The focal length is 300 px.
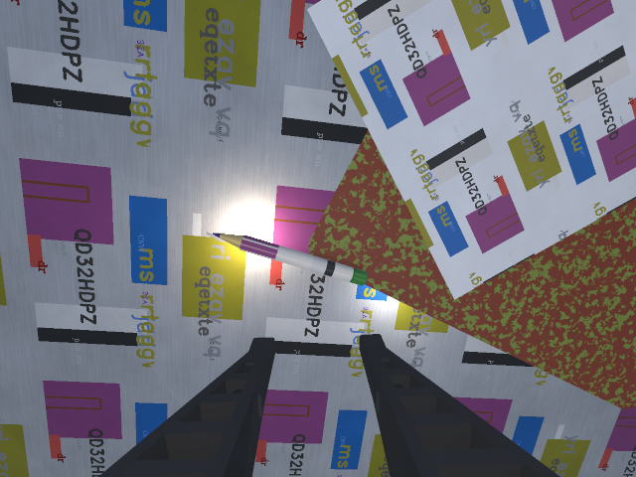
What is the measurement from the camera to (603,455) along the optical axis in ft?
0.88

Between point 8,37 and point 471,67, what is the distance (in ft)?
0.86

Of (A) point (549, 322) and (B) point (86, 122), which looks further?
(A) point (549, 322)

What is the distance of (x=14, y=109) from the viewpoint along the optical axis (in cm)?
17.3

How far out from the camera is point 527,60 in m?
0.19

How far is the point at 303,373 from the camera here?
0.744 feet

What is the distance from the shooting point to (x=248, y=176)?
19.1 centimetres

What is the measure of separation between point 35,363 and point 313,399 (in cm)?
19.7

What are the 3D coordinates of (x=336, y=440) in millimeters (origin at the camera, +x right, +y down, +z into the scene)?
(15, 162, 243)

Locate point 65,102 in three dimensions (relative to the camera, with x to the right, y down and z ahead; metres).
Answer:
(-0.145, -0.078, 0.174)

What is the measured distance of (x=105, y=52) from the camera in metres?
0.17

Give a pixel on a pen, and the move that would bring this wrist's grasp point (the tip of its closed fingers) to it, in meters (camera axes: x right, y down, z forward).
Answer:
(295,257), offset (-0.014, -0.029, 0.076)

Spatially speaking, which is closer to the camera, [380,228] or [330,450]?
[380,228]

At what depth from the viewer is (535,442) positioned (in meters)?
0.26

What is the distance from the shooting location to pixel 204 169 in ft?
0.62

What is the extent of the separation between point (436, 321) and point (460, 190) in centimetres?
9.7

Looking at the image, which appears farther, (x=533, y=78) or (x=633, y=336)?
(x=633, y=336)

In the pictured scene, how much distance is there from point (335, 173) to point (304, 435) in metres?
0.20
